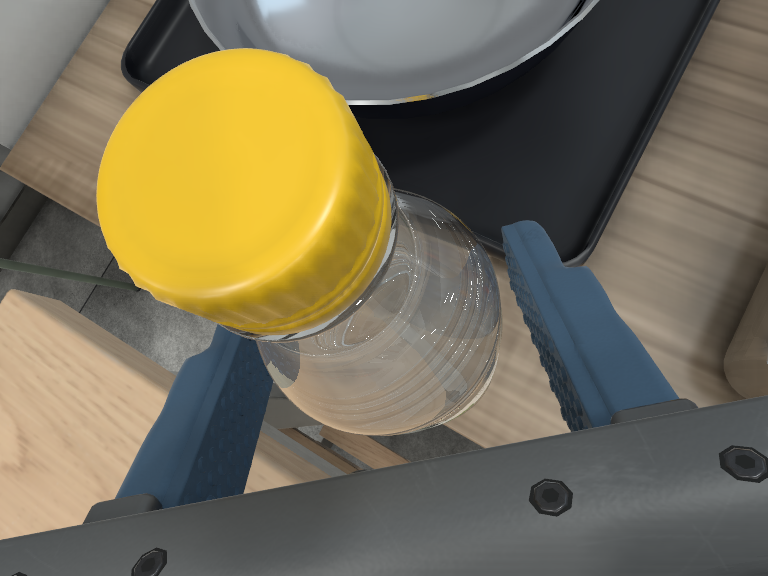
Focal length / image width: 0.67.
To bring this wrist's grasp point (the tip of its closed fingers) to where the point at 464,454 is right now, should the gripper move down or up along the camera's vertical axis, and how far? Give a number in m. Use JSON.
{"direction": "down", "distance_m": 0.022}

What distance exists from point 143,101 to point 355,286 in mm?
32

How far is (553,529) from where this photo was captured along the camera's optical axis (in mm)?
56

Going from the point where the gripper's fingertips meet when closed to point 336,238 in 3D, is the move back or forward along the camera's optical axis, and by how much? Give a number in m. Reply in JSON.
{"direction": "back", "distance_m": 0.101}

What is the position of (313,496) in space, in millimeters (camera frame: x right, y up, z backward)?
(-9, -27, -68)

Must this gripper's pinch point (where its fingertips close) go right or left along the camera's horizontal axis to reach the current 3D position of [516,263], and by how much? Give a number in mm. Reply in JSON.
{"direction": "right", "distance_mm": 32}

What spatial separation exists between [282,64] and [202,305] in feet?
0.090

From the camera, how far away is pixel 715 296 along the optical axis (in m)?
0.243

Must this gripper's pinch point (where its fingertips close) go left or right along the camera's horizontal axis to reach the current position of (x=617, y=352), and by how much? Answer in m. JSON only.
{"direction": "right", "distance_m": 0.040}

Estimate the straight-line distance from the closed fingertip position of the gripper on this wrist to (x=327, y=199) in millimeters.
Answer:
103

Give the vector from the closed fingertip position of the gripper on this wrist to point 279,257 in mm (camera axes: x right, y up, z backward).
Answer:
(-11, 2, 103)

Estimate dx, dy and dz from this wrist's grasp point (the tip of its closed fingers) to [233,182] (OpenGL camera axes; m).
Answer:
(-0.016, 0.010, 0.100)

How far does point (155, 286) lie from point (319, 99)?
0.085ft

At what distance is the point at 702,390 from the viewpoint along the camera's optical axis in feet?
0.772

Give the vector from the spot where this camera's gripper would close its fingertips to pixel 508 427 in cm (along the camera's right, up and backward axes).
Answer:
(5.9, -6.7, -9.3)

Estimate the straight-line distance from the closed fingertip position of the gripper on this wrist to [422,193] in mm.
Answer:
135

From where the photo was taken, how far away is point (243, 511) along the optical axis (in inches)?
2.72

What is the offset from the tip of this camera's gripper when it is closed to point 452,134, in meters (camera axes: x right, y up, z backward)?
(0.037, 0.083, -0.128)

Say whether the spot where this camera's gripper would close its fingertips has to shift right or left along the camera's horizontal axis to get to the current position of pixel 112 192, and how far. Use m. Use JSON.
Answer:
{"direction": "left", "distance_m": 0.030}

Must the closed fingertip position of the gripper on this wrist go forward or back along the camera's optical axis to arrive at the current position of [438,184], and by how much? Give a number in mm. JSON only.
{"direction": "forward", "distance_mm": 123}
